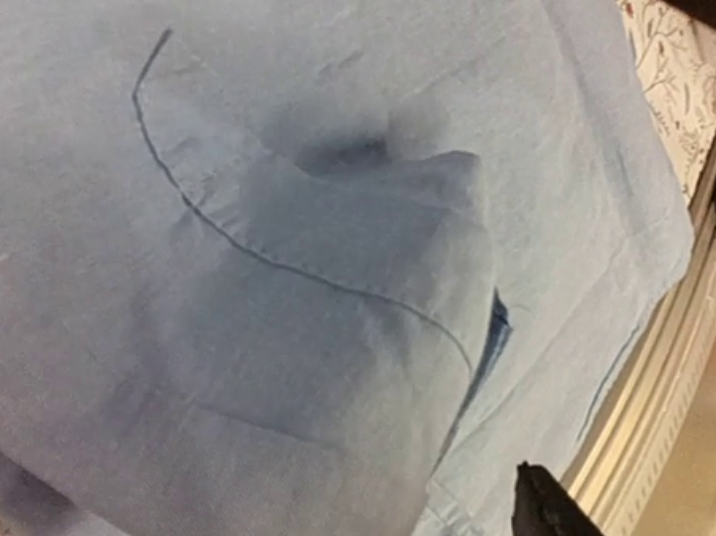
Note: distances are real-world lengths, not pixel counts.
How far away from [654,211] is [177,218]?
255mm

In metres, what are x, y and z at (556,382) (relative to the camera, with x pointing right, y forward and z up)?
(0.091, 0.235, -0.055)

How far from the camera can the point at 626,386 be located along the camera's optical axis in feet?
0.95

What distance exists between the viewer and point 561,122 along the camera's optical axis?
214 millimetres

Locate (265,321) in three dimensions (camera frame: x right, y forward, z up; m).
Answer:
(-0.019, 0.112, -0.011)

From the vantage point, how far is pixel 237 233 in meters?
0.12

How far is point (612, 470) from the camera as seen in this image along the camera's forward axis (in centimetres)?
28.9

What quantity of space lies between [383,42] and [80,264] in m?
0.10

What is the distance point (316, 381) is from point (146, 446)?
36 mm

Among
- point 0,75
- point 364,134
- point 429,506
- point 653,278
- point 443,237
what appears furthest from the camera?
point 653,278

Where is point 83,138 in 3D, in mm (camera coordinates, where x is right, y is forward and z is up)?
(-57, 100, 26)

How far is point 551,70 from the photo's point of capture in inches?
8.20

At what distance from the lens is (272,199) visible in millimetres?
125

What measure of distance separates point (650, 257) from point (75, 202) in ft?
0.91

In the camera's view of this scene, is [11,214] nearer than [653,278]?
Yes

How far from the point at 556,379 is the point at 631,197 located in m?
0.10

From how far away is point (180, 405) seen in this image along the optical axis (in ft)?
0.33

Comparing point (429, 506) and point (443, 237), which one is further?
point (429, 506)

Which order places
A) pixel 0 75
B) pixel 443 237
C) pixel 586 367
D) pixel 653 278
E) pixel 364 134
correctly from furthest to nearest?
pixel 653 278, pixel 586 367, pixel 364 134, pixel 443 237, pixel 0 75

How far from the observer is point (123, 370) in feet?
0.33

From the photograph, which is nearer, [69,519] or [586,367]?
[69,519]

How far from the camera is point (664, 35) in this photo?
31.6 centimetres

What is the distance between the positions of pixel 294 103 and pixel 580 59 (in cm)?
16.3
